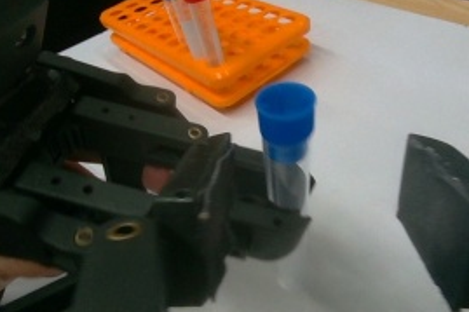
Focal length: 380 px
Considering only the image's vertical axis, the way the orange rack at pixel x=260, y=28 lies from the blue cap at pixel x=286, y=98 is up.
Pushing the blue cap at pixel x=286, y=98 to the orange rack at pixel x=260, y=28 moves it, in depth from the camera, farther
